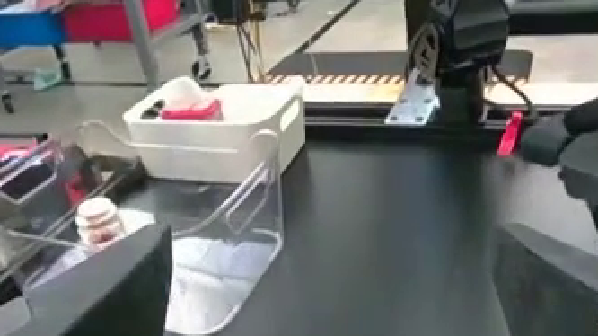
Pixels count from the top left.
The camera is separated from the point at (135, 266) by 8.7 cm.
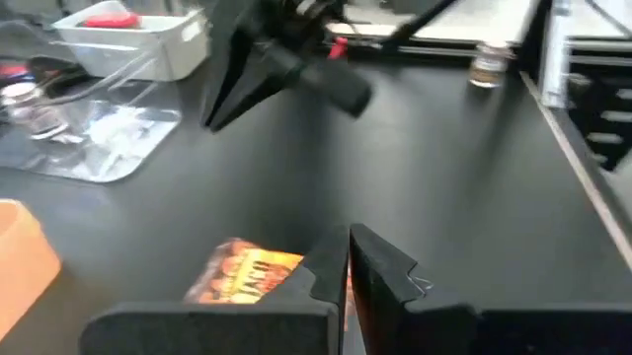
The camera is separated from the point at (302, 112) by 44.5 cm.
